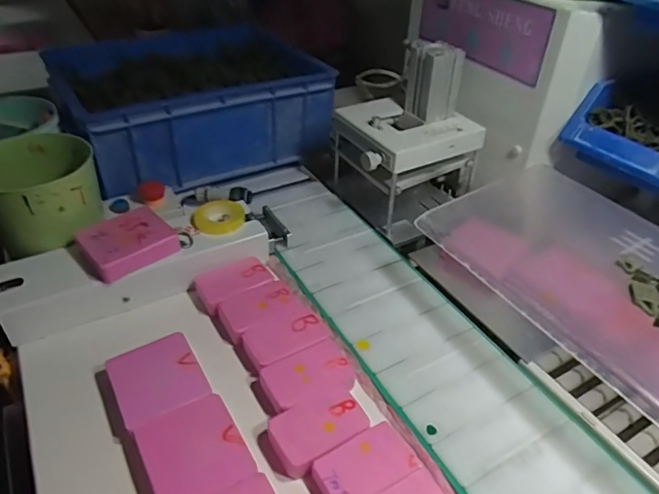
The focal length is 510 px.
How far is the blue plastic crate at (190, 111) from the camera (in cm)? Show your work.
Endpoints: (61, 122), (335, 86)
Physical size ≈ 37.8 cm
Size in pixels = √((335 - 61)² + (122 - 86)²) = 276 px
Distance from the camera = focal length · physical size / size in pixels = 510 · 37.8 / 276 = 69.8 cm
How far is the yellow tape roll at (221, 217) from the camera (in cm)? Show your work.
Endpoints: (191, 217), (245, 217)
Physical size ≈ 5.8 cm
Size in pixels = 245 - 191 = 54 px
Distance from the camera = focal length · physical size / size in pixels = 510 · 5.8 / 54 = 54.8 cm
